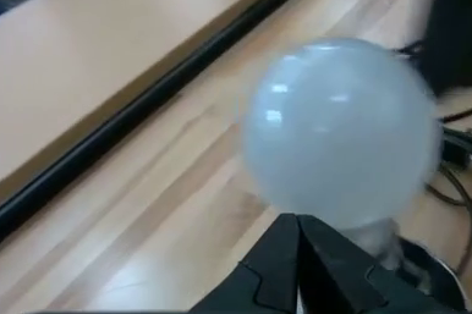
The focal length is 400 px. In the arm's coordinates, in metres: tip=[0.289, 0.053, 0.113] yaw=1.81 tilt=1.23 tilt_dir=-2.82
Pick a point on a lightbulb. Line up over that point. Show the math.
Lightbulb: at (340, 136)
Spot straight below the gripper: below the picture
Offset right in the picture: about 0.016 m
Offset up in the picture: about 0.016 m
Picture right, in the arm's axes = (cos(yaw), sin(yaw)) = (cos(1.81), sin(1.81)) = (-0.237, 0.972)
Picture up, in the arm's axes = (-sin(yaw), cos(yaw)) = (-0.972, -0.237)
Move = offset right * picture right + offset up * picture up = 0.016 * (-0.237, 0.972) + 0.016 * (-0.972, -0.237) = (-0.019, 0.012) m
New position = tip + move = (0.289, 0.053) + (-0.019, 0.012) = (0.270, 0.065) m
Length of the move = sqrt((-0.019)^2 + 0.012^2) = 0.022 m
Lined up before moving (within 0.02 m)? 0.022 >= 0.02, so no
